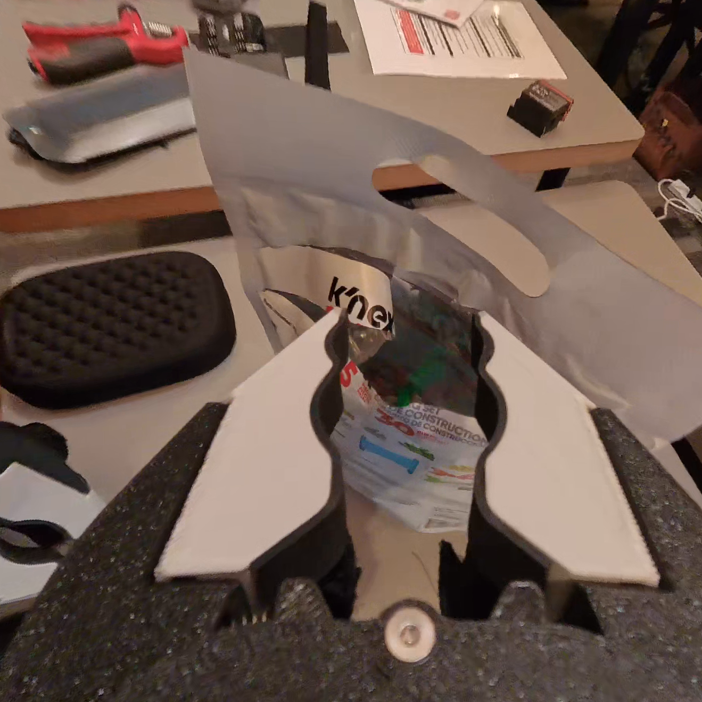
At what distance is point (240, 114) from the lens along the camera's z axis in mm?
147

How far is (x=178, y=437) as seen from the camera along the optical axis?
0.089 m

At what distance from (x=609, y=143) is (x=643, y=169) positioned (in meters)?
1.774

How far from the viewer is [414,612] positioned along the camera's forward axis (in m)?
0.053

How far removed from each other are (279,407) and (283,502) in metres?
0.025

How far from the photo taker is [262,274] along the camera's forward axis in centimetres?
21.1

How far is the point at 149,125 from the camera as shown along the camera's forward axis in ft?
1.569

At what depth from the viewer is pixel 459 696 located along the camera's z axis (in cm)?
4.4

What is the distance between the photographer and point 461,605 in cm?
32.6

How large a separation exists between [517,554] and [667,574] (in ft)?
0.070

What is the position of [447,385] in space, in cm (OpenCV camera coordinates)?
(4.0, 1.4, 16.8)

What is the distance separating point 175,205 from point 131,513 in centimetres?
45.2

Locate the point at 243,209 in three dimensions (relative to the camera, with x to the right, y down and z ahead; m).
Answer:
(-0.041, -0.056, 0.181)

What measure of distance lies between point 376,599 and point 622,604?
0.322 meters

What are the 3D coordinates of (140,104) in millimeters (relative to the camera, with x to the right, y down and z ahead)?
(-213, -257, 493)

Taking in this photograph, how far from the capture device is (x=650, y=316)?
0.111 m

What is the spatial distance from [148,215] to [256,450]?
18.05 inches

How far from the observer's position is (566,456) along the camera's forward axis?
0.075 meters
